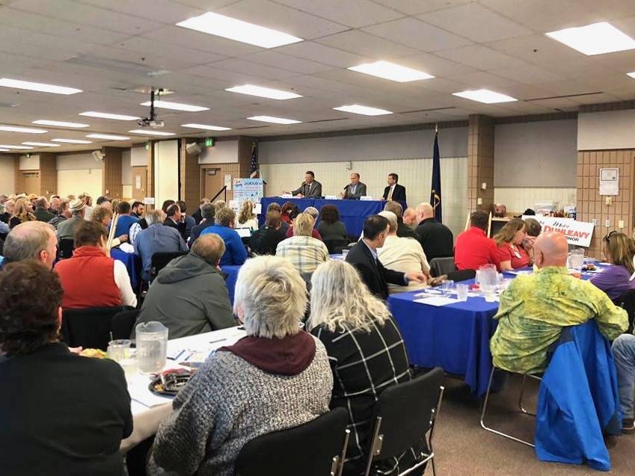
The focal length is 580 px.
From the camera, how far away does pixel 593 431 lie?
3307 millimetres

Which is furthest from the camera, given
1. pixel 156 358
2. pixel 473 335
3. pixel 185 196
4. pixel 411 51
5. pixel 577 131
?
pixel 185 196

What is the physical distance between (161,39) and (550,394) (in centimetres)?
488

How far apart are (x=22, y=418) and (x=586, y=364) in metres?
3.12

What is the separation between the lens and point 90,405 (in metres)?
1.44

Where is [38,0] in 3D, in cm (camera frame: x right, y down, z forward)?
(-231, -197, 473)

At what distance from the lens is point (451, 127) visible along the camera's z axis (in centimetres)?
1193

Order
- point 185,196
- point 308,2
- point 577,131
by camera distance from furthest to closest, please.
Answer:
point 185,196 > point 577,131 > point 308,2

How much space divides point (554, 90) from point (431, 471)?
692 cm

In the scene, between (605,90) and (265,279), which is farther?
(605,90)

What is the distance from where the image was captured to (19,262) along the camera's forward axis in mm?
1590

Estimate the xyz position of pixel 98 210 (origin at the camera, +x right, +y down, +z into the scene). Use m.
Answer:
(-2.31, -0.29, 6.04)

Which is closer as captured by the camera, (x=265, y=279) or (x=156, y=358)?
(x=265, y=279)

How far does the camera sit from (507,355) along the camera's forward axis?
3520mm

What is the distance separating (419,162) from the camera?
41.3 feet

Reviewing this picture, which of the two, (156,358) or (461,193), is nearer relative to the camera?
(156,358)

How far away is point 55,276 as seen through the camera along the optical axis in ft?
5.27

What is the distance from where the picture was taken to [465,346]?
383cm

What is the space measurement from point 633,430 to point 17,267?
12.6 feet

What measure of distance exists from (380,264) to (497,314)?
43.2 inches

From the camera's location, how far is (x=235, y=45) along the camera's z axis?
614 cm

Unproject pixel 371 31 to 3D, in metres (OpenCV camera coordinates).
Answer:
(0.52, -1.98, 5.53)

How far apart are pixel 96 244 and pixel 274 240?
2920 mm
